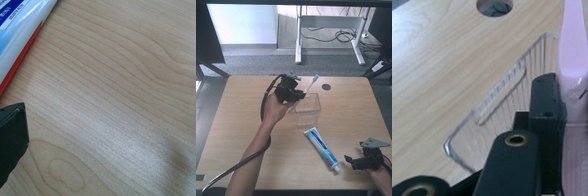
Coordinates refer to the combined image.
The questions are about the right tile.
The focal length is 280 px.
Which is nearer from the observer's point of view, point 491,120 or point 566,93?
point 566,93

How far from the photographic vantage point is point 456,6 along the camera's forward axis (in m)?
0.392

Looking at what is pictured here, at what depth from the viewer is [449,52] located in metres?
0.353

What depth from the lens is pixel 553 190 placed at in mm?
82

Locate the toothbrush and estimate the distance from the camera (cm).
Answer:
(572, 44), 10.1 cm

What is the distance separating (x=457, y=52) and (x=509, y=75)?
0.169 metres

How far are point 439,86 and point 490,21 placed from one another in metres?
0.110

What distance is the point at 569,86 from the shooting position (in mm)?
97

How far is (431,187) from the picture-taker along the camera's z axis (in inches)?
2.61

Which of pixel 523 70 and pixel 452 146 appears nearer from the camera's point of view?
pixel 452 146

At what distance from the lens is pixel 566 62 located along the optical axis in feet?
0.324

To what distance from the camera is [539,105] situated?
0.086m

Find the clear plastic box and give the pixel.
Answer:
[495, 108]

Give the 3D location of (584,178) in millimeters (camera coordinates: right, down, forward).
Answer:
(34, 29, 97)

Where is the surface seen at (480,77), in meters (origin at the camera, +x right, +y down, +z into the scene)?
(-0.009, -0.023, 0.331)

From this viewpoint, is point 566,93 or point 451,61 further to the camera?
point 451,61

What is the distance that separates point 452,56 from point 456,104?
65mm

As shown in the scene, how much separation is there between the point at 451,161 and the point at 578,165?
7.99 inches

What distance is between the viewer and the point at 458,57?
0.348m
